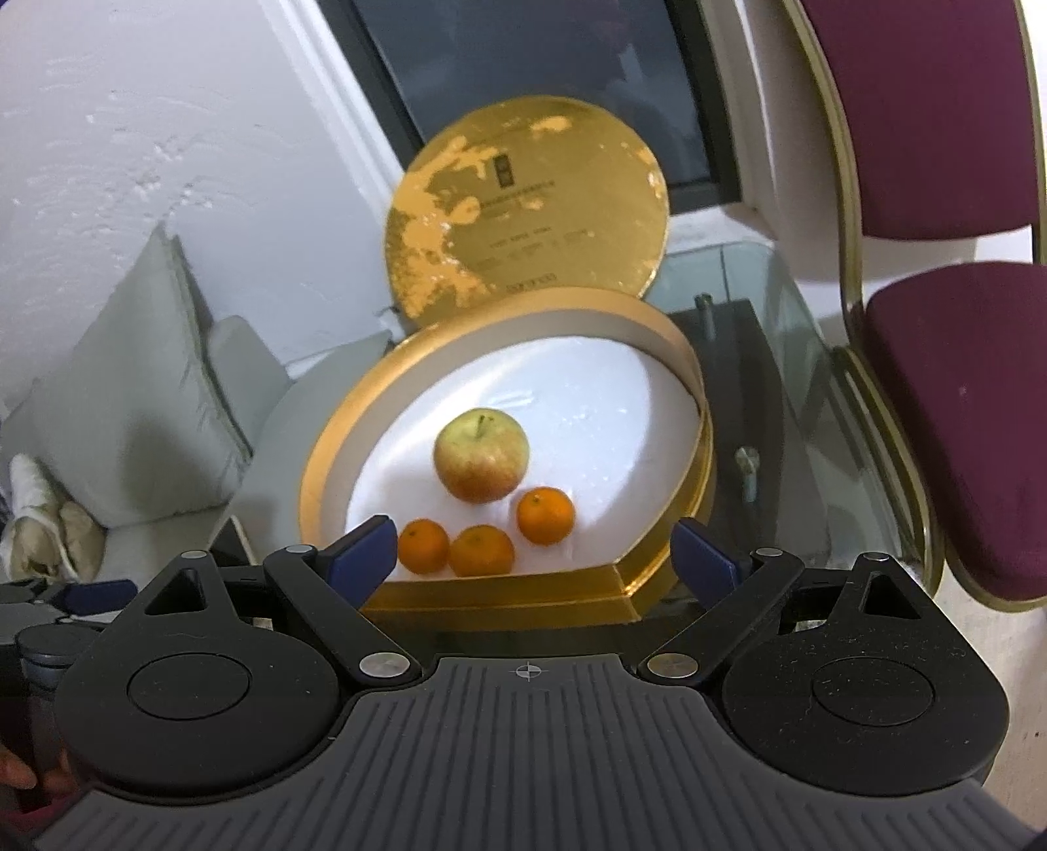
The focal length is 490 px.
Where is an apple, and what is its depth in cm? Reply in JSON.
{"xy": [481, 453], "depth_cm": 37.4}
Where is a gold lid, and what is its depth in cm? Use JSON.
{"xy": [532, 193], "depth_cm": 55.4}
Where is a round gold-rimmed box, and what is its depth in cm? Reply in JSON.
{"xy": [616, 592], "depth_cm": 28.7}
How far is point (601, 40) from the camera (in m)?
0.525
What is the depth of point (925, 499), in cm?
31.0
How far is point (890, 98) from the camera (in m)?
0.338
